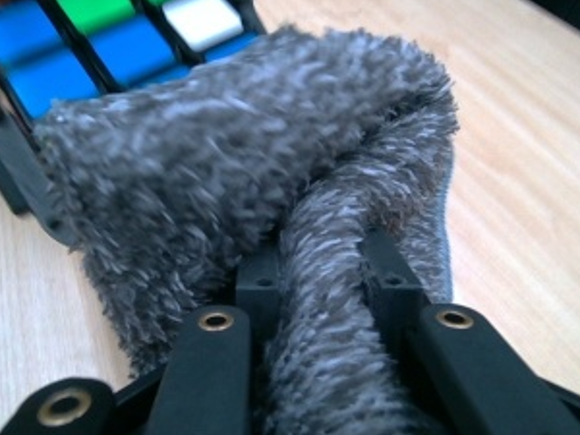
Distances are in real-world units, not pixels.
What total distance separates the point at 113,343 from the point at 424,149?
0.500 ft

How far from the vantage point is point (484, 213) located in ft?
0.866

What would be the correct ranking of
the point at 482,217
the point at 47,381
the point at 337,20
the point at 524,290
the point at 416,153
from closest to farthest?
1. the point at 416,153
2. the point at 47,381
3. the point at 524,290
4. the point at 482,217
5. the point at 337,20

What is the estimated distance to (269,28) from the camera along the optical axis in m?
0.376

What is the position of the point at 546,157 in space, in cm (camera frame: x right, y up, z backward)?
(18.5, 4.3, -30.9)

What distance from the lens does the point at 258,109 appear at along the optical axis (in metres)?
0.089

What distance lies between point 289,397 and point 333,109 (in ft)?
0.197

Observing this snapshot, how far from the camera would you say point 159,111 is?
0.278 feet

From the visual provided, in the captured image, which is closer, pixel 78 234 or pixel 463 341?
pixel 463 341

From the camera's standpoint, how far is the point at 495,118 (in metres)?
0.331

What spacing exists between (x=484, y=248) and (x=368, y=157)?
173 mm

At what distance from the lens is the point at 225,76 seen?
0.300 ft

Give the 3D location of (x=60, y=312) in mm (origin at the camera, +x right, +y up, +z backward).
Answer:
(-105, -43, -187)

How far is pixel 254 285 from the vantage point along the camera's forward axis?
79 millimetres

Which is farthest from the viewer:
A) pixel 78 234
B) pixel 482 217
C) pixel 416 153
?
pixel 482 217

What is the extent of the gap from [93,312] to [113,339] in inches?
0.67

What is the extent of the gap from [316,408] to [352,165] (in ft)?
0.183

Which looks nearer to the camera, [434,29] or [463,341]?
[463,341]

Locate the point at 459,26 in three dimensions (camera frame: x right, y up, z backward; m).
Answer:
(0.169, 0.192, -0.426)

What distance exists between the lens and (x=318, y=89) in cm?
9.4

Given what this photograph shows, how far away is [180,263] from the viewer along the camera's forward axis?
8.8 centimetres

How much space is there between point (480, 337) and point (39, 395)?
6.5cm
